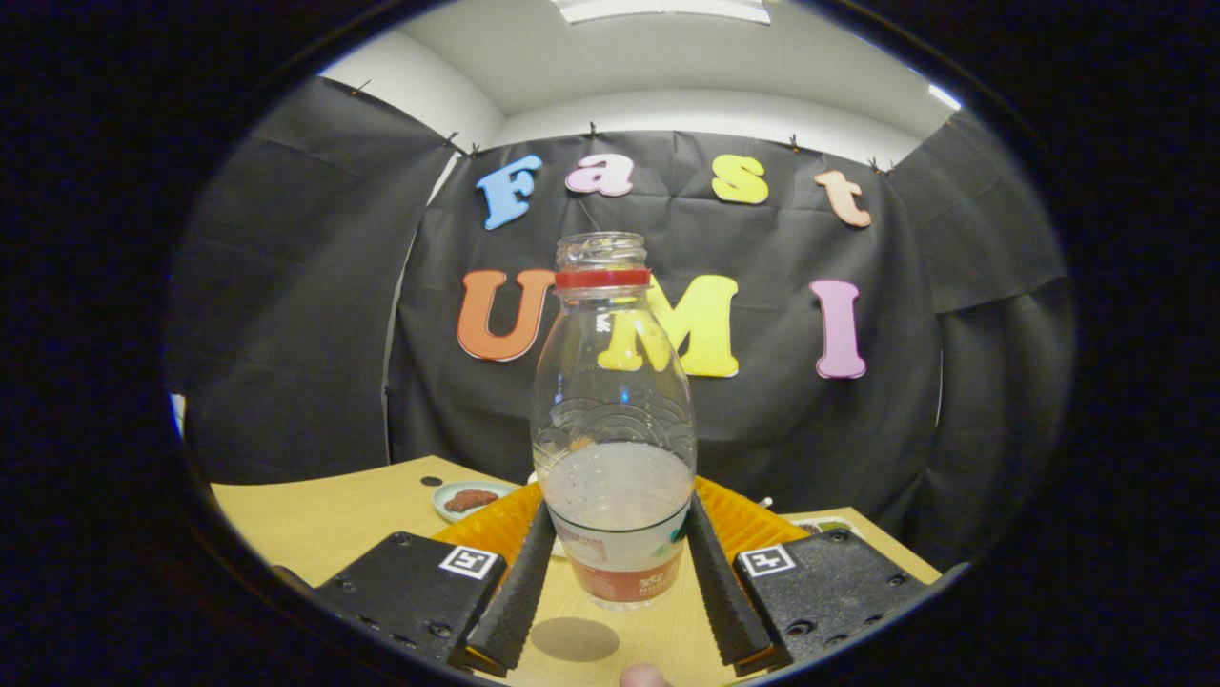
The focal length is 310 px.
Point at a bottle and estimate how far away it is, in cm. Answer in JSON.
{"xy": [612, 418], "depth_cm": 9.6}
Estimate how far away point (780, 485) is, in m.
0.65
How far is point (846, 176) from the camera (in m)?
0.73
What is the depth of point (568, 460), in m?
0.10
